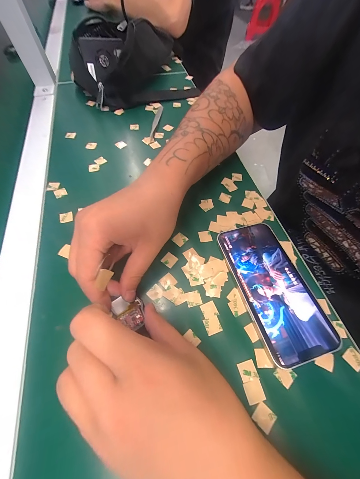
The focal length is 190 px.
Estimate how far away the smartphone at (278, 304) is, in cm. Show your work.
Edge pixels: (242, 227), (313, 360)
Physical size across the view ≈ 16.2 cm
Size in the image = sqrt((313 - 242)^2 + (360 - 227)^2) = 151 px
Distance = focal length * physical size / size in the image = 190 * 16.2 / 151 = 20.4 cm
